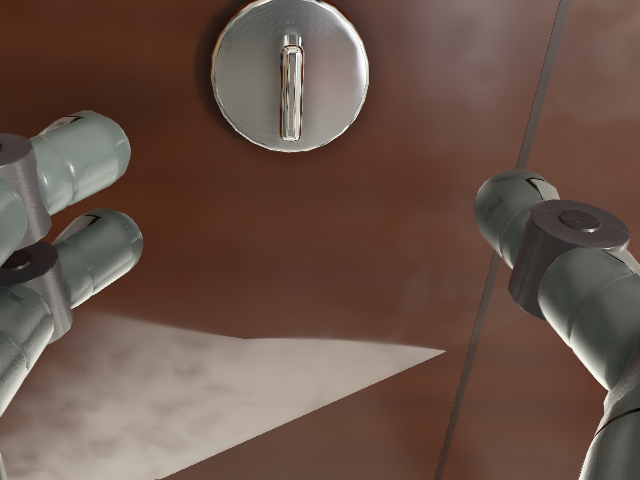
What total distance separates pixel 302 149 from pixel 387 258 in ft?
0.236

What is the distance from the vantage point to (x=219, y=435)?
0.326 meters

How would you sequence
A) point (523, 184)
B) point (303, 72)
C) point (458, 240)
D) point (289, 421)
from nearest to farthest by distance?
point (523, 184) < point (303, 72) < point (458, 240) < point (289, 421)

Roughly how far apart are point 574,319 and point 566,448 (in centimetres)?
30.1

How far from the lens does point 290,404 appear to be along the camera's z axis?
1.035 ft

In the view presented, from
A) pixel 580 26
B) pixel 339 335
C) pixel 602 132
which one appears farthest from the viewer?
pixel 339 335

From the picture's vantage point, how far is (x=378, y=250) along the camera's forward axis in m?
0.262

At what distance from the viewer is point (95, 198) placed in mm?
239

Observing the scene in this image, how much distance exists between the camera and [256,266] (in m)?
0.263

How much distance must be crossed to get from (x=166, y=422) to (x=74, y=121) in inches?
9.70

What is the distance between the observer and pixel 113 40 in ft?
0.672

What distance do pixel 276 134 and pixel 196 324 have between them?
4.42 inches

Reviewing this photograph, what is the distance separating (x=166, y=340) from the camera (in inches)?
11.21

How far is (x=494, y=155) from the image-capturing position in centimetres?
23.8

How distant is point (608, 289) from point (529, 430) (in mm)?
281

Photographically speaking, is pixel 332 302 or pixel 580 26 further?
pixel 332 302

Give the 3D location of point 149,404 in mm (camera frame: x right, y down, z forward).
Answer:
(-94, 91, 309)

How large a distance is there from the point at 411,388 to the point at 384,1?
0.670 ft

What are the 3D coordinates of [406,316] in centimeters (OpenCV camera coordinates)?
(4.4, 3.9, 28.5)

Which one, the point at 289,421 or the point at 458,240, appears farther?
the point at 289,421

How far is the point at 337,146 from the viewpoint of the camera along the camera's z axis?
0.232m

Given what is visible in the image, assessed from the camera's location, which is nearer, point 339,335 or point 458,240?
point 458,240

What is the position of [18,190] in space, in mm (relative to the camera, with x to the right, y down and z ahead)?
(-51, -8, 95)
